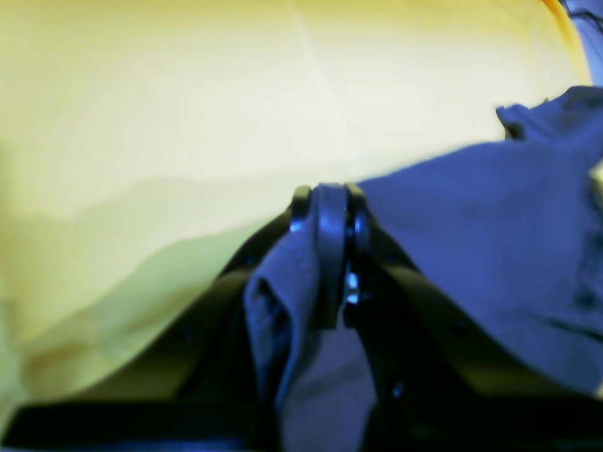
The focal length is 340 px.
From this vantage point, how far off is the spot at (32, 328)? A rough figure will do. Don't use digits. fifteen centimetres
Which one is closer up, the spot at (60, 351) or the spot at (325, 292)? the spot at (325, 292)
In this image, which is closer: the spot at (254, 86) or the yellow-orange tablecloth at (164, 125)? the yellow-orange tablecloth at (164, 125)
